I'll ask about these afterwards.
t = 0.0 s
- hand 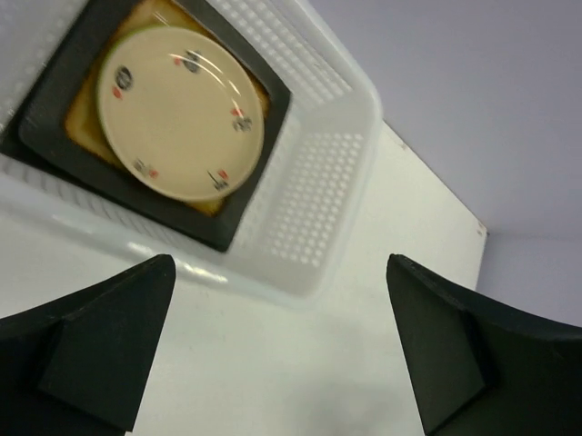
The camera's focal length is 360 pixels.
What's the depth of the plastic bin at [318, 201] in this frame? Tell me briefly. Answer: Somewhere near 40.3 cm.
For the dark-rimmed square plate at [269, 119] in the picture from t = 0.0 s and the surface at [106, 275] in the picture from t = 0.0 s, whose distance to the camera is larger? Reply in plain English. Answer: The dark-rimmed square plate at [269, 119] in the picture from t = 0.0 s.
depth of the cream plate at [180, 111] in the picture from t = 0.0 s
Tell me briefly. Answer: 30.8 cm or so.
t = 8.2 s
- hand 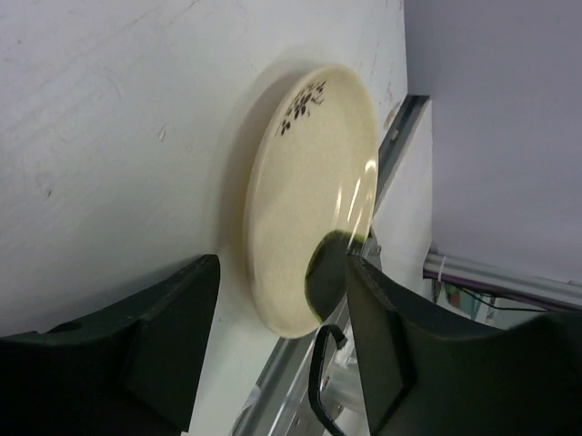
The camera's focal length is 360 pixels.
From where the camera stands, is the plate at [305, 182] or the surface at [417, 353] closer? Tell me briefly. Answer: the surface at [417, 353]
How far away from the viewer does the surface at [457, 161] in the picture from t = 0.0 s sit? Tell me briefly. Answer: Roughly 64.8 cm.
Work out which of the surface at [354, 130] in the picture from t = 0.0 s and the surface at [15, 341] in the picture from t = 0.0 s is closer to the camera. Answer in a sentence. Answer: The surface at [15, 341] in the picture from t = 0.0 s is closest.
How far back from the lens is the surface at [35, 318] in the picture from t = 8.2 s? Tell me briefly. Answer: About 9.2 cm from the camera.
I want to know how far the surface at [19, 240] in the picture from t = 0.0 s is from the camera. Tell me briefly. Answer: Somewhere near 27.6 cm.
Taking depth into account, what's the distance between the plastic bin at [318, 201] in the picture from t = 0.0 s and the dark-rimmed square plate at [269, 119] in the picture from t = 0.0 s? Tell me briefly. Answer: Roughly 10.4 cm.
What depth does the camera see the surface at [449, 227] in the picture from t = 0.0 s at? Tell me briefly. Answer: Looks like 76.6 cm.
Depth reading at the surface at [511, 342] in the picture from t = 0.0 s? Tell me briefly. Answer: Close to 6.4 cm.
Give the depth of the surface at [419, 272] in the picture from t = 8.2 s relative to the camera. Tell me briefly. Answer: Maybe 55.9 cm.
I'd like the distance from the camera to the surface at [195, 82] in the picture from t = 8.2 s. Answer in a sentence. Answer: The depth is 12.2 cm.
